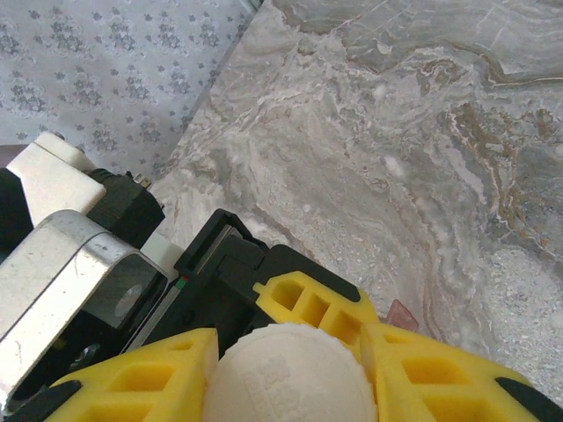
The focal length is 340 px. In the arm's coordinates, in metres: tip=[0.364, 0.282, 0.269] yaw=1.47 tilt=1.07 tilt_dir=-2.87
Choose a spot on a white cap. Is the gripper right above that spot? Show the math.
White cap: pixel (288, 373)
Going straight down, the gripper lands at: (286, 341)
Error right in the image ≈ 0.007 m
Error up in the image ≈ -0.008 m
Image right, in the arm's axes = (cos(yaw), sin(yaw)) = (cos(1.47), sin(1.47)) = (0.101, 0.995)
Image up, in the arm's axes = (-sin(yaw), cos(yaw)) = (-0.995, 0.101)
Move = error right · image right + error up · image up = 0.007 · (0.101, 0.995) + (-0.008) · (-0.995, 0.101) = (0.009, 0.006) m
Target = tip + move = (0.364, 0.282) + (0.009, 0.006) = (0.373, 0.288) m
Length of the move = √(0.009² + 0.006²) = 0.011 m
Lined up (within 0.02 m)? 0.011 < 0.02, so yes
